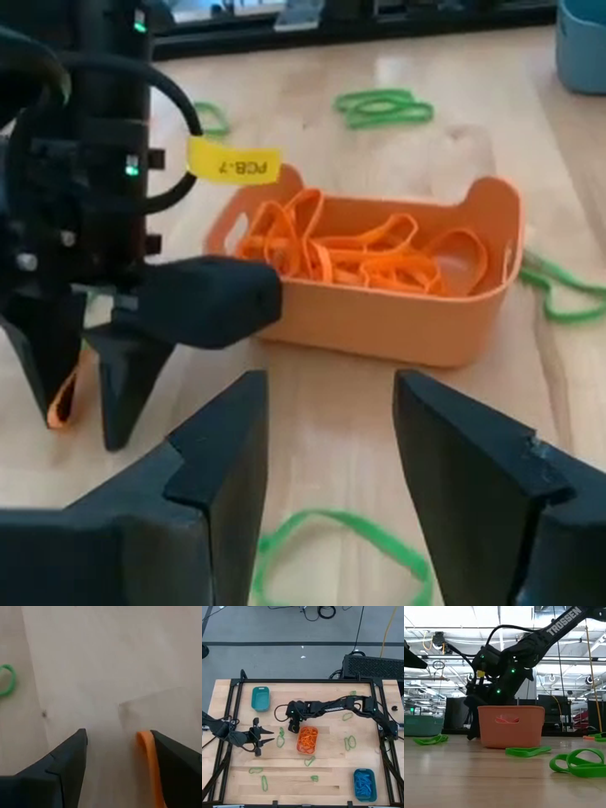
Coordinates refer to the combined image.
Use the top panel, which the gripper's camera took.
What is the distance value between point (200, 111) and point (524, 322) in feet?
1.244

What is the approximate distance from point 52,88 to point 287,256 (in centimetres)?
15.7

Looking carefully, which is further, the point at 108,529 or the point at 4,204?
the point at 4,204

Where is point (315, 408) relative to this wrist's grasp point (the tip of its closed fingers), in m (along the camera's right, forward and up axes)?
(0.001, 0.165, -0.033)

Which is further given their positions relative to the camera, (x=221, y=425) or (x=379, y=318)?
(x=379, y=318)

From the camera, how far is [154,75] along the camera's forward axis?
0.757ft

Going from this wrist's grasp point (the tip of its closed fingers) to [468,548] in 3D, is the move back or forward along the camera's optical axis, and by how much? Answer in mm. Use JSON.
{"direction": "back", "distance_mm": 35}

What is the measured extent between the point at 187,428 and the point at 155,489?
0.017m

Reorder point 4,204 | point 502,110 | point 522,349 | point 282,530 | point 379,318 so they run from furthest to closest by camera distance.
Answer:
point 502,110, point 522,349, point 379,318, point 282,530, point 4,204

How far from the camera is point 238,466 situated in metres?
0.073

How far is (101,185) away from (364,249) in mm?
153

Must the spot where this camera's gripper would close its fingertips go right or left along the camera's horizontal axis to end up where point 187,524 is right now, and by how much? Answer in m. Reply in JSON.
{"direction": "left", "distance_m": 0.017}

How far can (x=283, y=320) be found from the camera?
28.4cm

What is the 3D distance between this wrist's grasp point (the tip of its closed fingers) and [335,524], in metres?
0.142

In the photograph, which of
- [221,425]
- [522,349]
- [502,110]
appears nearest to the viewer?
[221,425]

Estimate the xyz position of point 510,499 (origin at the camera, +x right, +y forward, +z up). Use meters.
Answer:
(0.024, 0.063, -0.023)

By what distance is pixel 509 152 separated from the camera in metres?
0.420

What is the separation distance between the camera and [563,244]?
0.339m

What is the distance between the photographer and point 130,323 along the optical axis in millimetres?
238

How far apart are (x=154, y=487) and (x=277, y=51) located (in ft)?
2.099

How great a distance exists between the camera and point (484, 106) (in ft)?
1.553

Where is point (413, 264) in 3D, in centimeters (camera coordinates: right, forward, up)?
(6.0, 30.4, 2.1)

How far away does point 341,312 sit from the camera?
0.263 m

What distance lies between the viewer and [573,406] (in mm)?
259

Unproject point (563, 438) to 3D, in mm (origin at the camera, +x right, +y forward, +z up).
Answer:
(116, 247, -61)

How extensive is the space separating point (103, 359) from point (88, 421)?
5.3cm
